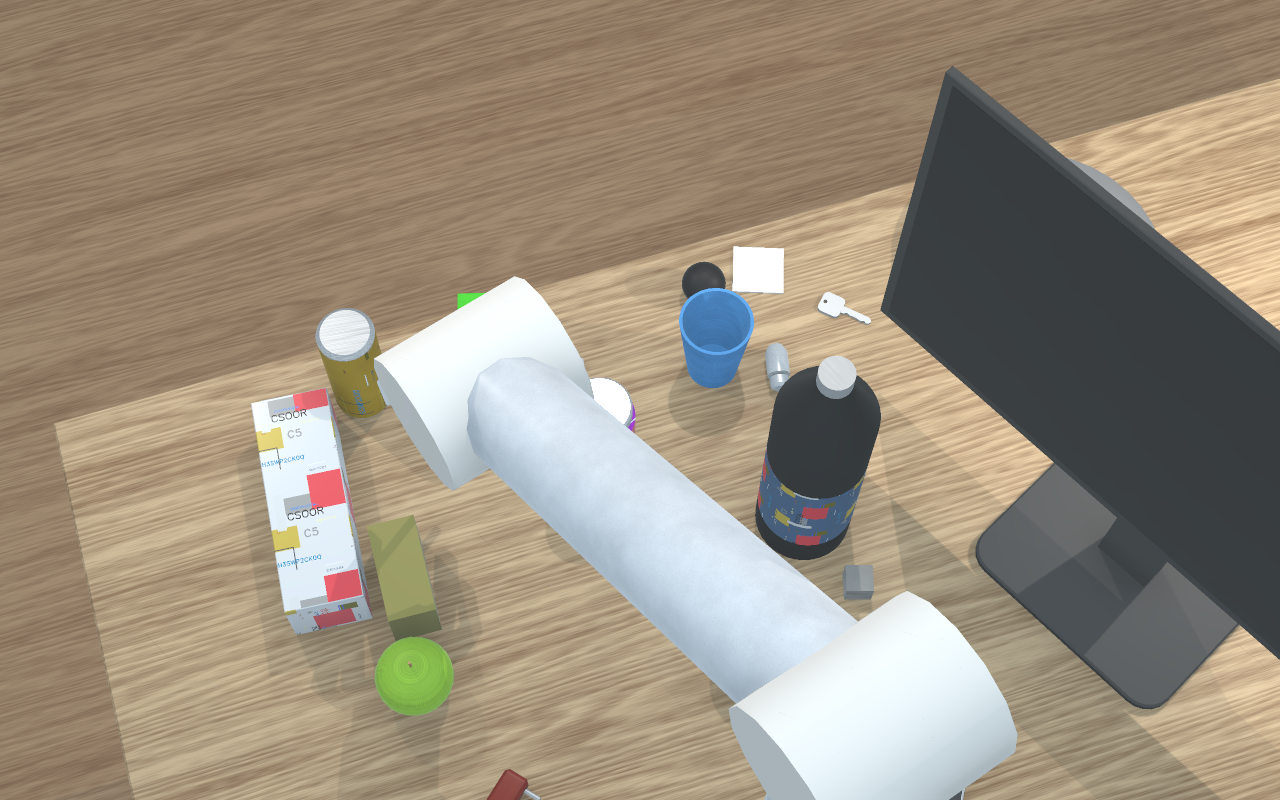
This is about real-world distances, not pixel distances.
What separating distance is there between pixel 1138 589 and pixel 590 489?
0.735 metres

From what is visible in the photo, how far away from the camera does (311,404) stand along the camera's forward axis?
1697 millimetres

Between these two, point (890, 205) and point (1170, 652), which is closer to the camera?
point (1170, 652)

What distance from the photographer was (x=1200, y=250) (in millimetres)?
1847

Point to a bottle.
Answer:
(816, 459)

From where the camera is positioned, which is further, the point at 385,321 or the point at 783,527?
the point at 385,321

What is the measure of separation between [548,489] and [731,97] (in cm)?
160.8

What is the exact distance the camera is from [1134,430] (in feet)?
4.893

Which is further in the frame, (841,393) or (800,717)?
(841,393)

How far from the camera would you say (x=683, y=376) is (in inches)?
70.27

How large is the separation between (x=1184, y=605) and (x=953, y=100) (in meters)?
0.577

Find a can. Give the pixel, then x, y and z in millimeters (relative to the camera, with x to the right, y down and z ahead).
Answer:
(351,361), at (-257, -34, 1648)

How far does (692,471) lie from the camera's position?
174.4cm

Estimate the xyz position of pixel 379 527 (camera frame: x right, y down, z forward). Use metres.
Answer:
(-0.233, 0.114, 1.655)

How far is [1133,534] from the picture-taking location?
1636 mm

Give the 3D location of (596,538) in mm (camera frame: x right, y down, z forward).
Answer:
(-27, 85, 1137)

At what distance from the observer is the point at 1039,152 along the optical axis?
1.330 metres

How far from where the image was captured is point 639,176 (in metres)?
2.636

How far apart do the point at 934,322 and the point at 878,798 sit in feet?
2.424
